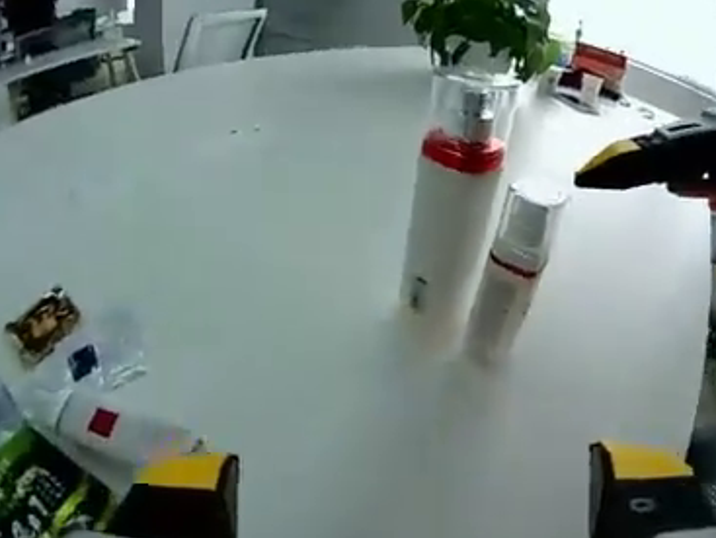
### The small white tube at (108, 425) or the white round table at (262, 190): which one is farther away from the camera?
The white round table.

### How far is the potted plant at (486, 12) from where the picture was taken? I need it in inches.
29.4 inches.

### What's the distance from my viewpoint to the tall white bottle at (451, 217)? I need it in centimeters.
21.7 centimeters.

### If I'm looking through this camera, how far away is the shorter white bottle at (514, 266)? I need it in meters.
0.196 meters.

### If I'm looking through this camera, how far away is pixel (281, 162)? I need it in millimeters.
474 millimeters.

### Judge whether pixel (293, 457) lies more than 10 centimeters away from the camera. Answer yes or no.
Yes.

